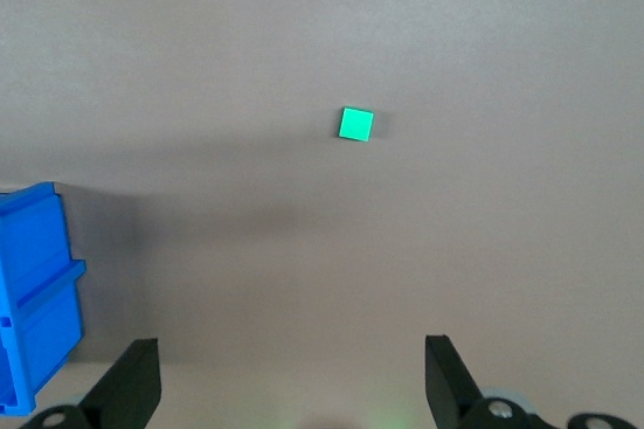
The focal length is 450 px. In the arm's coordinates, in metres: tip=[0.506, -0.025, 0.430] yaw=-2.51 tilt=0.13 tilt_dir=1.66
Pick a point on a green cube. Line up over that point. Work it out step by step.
Green cube: at (355, 119)
Going straight down, the gripper lands at: (334, 149)
Offset right in the picture ~ 0.027 m
Offset up in the picture ~ 0.041 m
Picture right, in the arm's axes = (cos(yaw), sin(yaw)) = (cos(-2.51), sin(-2.51)) = (-0.807, -0.590)
Picture up, in the arm's axes = (-sin(yaw), cos(yaw)) = (0.590, -0.807)
Move = offset right * picture right + offset up * picture up = 0.027 * (-0.807, -0.590) + 0.041 * (0.590, -0.807) = (0.002, -0.049) m
New position = tip + move = (0.506, -0.025) + (0.002, -0.049) = (0.508, -0.074) m
Distance to move = sqrt(0.002**2 + (-0.049)**2) = 0.049 m
Lined up to begin with (within 0.02 m)? 0.049 >= 0.02, so no
